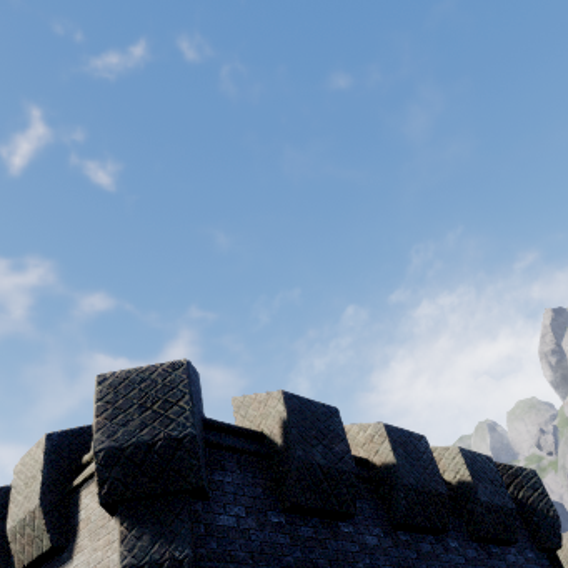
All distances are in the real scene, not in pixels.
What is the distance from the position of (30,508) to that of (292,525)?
3.99 metres

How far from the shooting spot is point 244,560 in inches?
256

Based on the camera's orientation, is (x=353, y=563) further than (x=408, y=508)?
No

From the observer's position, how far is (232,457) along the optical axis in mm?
7475

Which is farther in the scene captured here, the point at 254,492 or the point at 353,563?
the point at 353,563

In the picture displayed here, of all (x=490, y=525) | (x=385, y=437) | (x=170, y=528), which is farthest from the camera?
(x=490, y=525)

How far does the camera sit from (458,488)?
1108cm

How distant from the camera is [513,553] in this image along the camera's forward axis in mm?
11335

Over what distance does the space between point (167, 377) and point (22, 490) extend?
11.4ft

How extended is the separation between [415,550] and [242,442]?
3.84m

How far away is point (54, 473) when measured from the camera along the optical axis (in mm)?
7728

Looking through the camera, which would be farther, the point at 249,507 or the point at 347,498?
the point at 347,498

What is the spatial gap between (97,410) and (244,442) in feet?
7.49

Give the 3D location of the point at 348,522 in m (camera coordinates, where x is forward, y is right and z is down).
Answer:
(8.36, 1.00, 3.93)

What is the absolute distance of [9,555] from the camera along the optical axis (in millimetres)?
8672

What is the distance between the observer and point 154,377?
7.11m

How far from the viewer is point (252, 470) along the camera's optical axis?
7587 millimetres

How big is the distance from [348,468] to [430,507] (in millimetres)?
2201

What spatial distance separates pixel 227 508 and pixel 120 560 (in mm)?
1560

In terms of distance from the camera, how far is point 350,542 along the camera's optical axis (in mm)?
8095

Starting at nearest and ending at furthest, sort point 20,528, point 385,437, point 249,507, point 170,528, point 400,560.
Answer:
point 170,528 → point 249,507 → point 20,528 → point 400,560 → point 385,437

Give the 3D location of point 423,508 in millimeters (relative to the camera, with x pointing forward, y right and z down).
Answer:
(9363, 2389, 4086)

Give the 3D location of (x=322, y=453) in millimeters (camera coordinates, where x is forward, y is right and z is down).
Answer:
(8108, 550, 2745)
